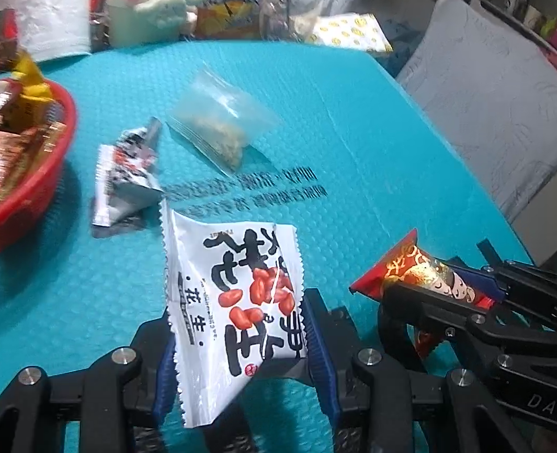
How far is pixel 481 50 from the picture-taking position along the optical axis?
1.658 ft

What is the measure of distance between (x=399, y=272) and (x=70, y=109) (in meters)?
0.23

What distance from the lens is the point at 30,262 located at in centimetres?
16.0

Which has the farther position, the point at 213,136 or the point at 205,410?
the point at 213,136

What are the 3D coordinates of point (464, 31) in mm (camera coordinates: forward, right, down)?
(515, 418, -407)

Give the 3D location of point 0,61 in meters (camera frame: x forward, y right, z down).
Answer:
(0.253, -0.351, -0.212)

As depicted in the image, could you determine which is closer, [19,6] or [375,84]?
[19,6]

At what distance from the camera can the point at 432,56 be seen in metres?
0.58

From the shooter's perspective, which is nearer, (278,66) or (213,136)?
(213,136)

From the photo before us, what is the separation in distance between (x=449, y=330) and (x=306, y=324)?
0.218 feet

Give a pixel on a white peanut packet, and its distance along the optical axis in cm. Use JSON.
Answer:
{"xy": [232, 309], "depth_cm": 10.2}

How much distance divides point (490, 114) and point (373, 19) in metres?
0.30

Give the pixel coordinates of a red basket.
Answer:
(36,194)

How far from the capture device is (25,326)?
0.14 m

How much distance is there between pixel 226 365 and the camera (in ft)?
0.30

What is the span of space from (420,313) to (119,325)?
0.16 metres

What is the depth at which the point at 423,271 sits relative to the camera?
5.79 inches

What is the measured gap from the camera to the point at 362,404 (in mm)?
68

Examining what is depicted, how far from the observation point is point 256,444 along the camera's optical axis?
14.1 cm
